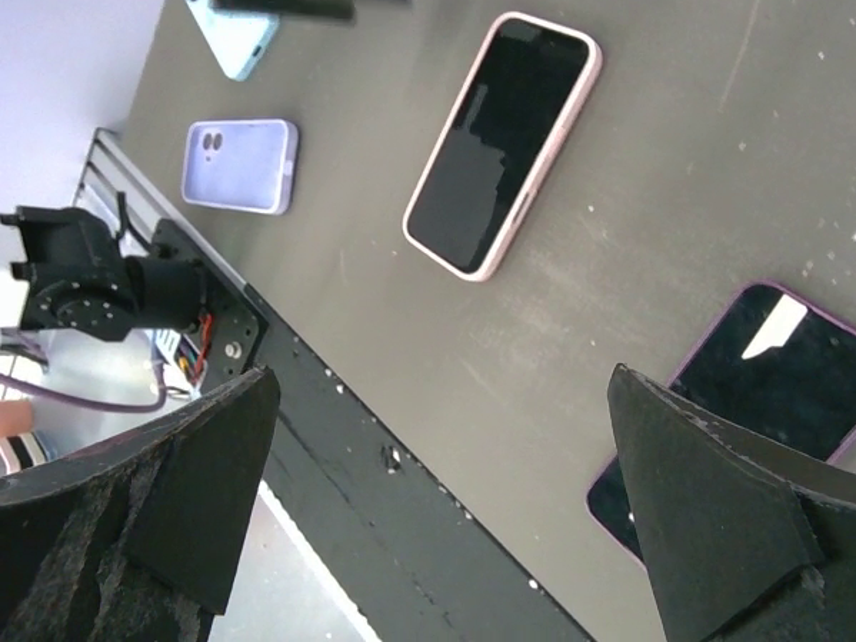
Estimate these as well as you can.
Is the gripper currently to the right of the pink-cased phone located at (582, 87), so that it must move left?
No

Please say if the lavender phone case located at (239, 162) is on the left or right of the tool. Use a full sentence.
In the photo, the lavender phone case located at (239, 162) is found to the left of the gripper.

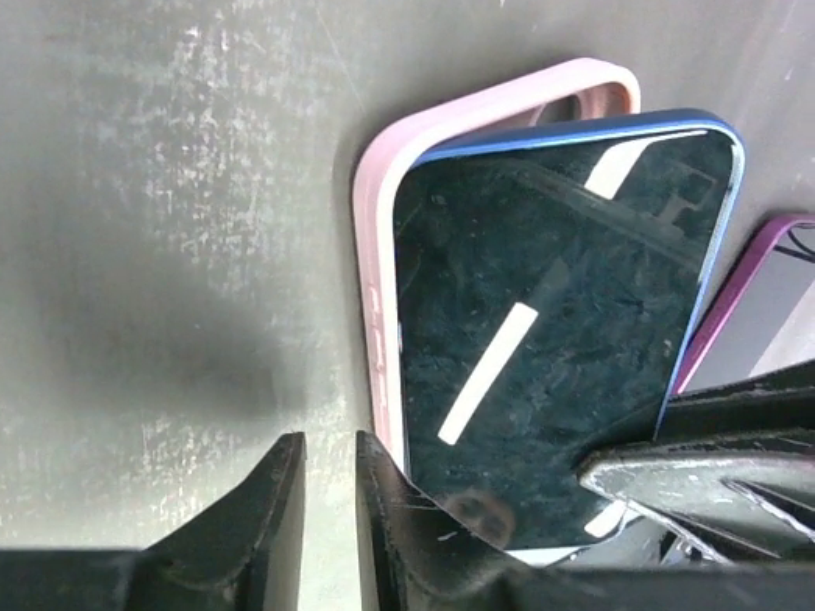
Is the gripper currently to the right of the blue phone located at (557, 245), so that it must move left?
No

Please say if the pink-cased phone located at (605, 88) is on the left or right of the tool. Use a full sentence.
In the photo, the pink-cased phone located at (605, 88) is found to the right of the gripper.

